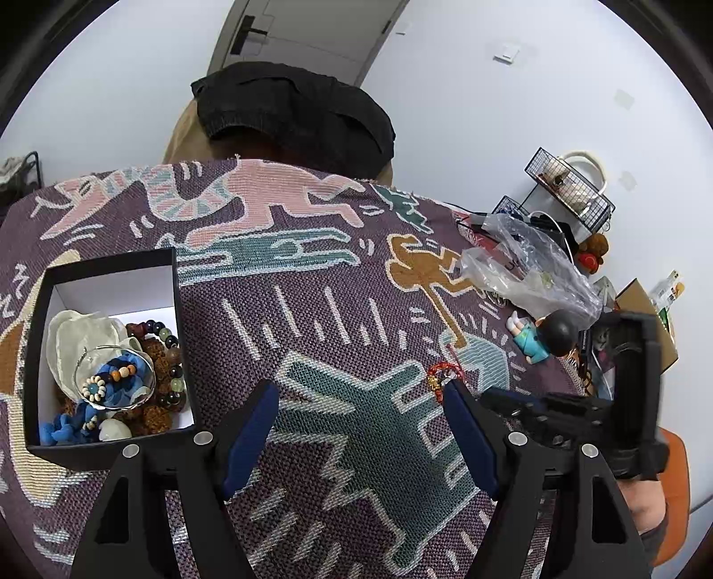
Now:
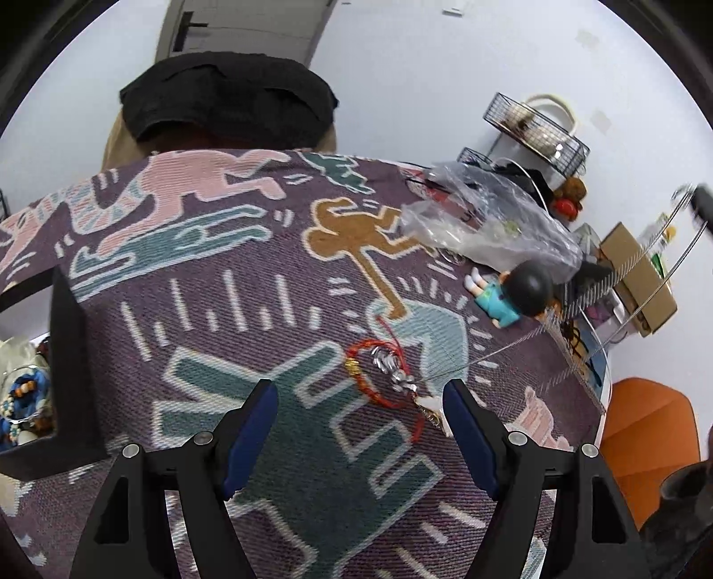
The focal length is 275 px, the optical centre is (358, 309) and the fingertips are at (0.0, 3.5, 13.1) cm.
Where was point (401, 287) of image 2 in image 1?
[461, 321]
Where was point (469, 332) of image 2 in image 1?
[510, 365]
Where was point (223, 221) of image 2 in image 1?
[315, 239]
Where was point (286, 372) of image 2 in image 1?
[384, 382]
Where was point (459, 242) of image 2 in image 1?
[507, 288]
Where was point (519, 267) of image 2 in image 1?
[553, 314]
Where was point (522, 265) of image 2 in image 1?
[555, 313]
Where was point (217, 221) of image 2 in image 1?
[309, 238]
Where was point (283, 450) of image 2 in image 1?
[383, 447]
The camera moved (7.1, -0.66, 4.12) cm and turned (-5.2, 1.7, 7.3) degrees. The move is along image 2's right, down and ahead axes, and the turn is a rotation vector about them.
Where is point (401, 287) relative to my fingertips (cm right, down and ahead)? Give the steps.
In image 1: (461, 321)
Lens distortion: too large to triangulate
Depth ≈ 27.9 cm
Right of the camera = (x − centre x) × depth ÷ focal length = (401 − 358) × 27.9 ÷ 275 = 4.4 cm
Down from the camera = (y − centre y) × depth ÷ focal length = (287 − 309) × 27.9 ÷ 275 = -2.2 cm
Offset = (right, down, depth) − fingertips = (4.4, -2.2, 27.9) − (0.0, 3.5, 13.1) = (4.4, -5.7, 14.8) cm
Is that point where the fingertips would close? no
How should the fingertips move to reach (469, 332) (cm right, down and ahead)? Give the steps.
In image 1: (510, 365)
Lens distortion: too large to triangulate
Depth ≈ 27.5 cm
Right of the camera ≈ 11.8 cm
Down from the camera ≈ 2.4 cm
Offset = (right, down, depth) − fingertips = (11.8, 2.4, 27.5) − (0.0, 3.5, 13.1) = (11.8, -1.1, 14.4) cm
Is that point where the fingertips would close? no
